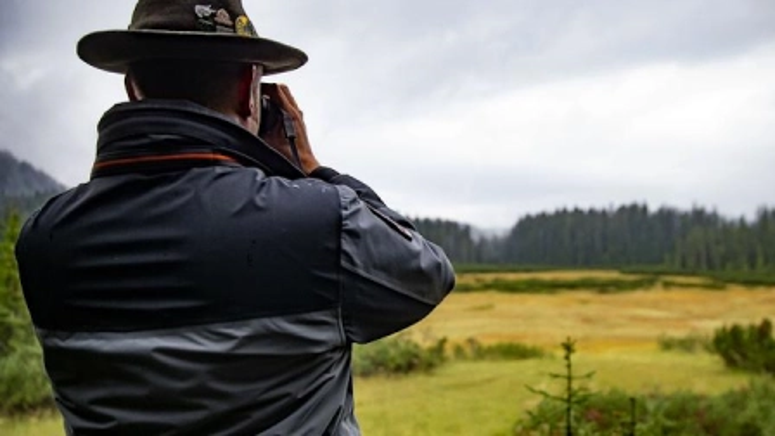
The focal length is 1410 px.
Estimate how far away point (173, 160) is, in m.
1.81
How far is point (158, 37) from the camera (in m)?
1.84
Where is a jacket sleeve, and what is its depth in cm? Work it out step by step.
Location: (384, 265)
Edges: (350, 177), (405, 326)
Apparent size = sqrt((405 - 350)^2 + (326 - 177)^2) = 159 px
Real size: about 20.9 cm
Depth = focal length * real size / apparent size = 1410 * 20.9 / 159 = 185.3 cm
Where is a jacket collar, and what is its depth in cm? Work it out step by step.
Location: (179, 141)
Edges: (99, 132), (303, 173)
Apparent size = sqrt((303 - 99)^2 + (173 - 132)^2) = 208 px
Real size: about 26.9 cm
Depth = focal length * real size / apparent size = 1410 * 26.9 / 208 = 182.4 cm
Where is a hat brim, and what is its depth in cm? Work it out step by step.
Location: (185, 49)
Edges: (78, 45), (305, 54)
Apparent size = sqrt((305 - 78)^2 + (54 - 45)^2) = 227 px
Real size: about 30.2 cm
Depth = focal length * real size / apparent size = 1410 * 30.2 / 227 = 187.6 cm
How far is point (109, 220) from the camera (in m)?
1.82
